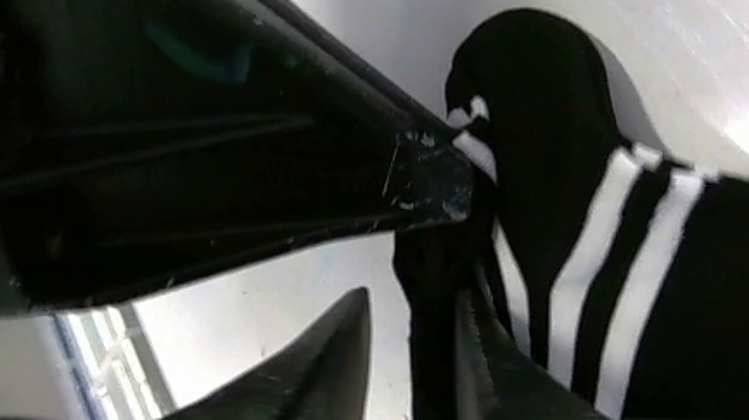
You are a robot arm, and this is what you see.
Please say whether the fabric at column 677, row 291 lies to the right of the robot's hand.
yes
